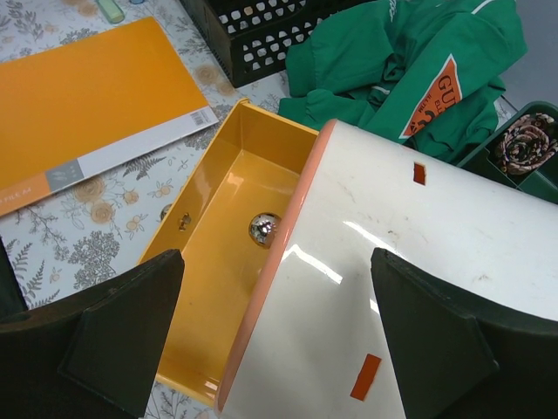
Query: What's the depth of the spot at x=154, y=386 in this frame? Answer in a sentence.
Result: Its depth is about 36.2cm.
Query: Need depth of the spot at x=527, y=366 from the camera. Answer in a sentence.
Result: It's roughly 5.6cm from the lens.
Query: The spot at x=295, y=102 vs the spot at x=199, y=208, which is nearer the lens? Tell me briefly.
Result: The spot at x=199, y=208.
Query: Calculate the distance from the spot at x=463, y=194 to the spot at x=307, y=116. Tell me briefly.
Result: Best guess: 30.7cm.
Query: How far away from the viewer does the spot at x=307, y=116 sit? Answer in a sentence.
Result: That's 46.5cm.
Query: How much distance separates the camera from the spot at x=434, y=344? Tell me briefly.
Result: 8.9cm.
Query: How far from the camera would you say the spot at x=463, y=194 is? Tell me briefly.
Result: 19.0cm.
